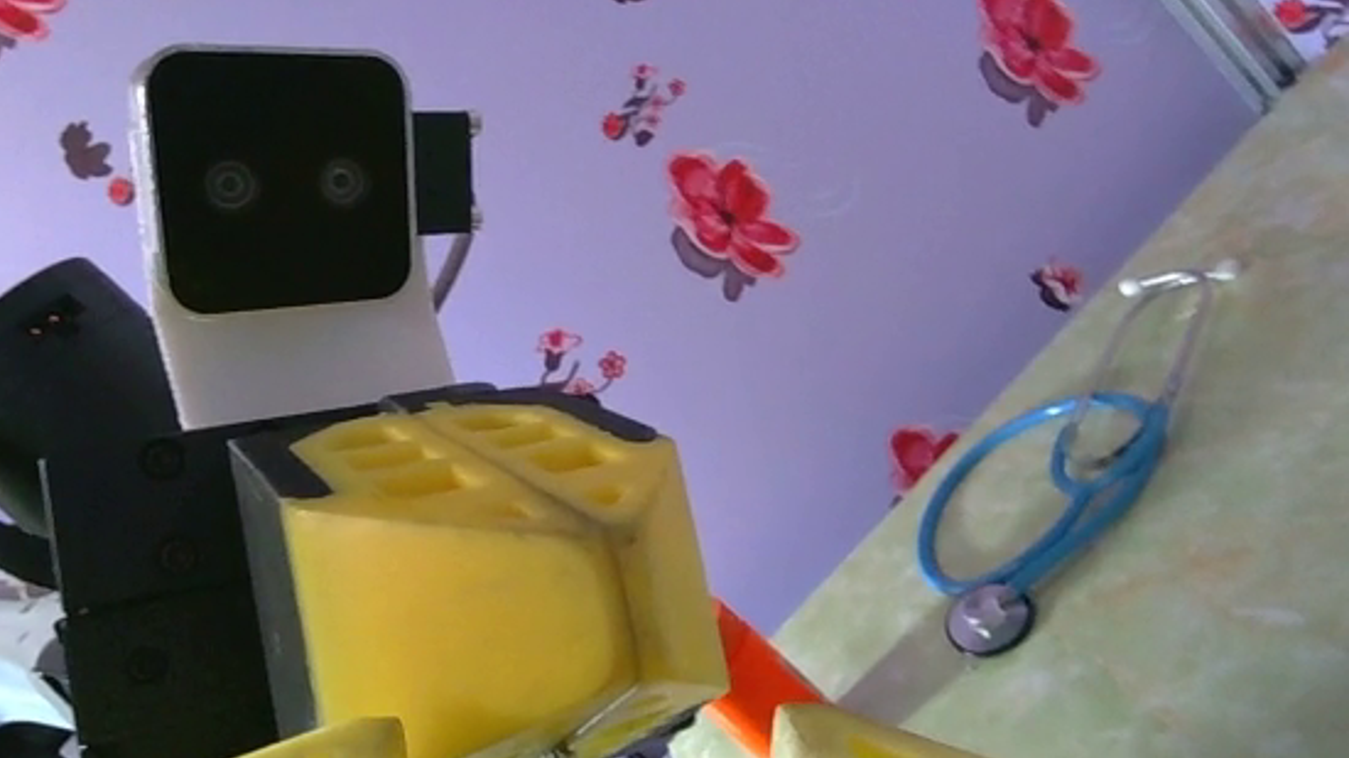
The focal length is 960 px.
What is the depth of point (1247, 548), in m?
0.417
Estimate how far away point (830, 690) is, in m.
0.576
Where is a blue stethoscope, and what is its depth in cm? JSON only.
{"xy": [992, 614], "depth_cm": 49.9}
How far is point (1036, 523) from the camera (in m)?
0.541
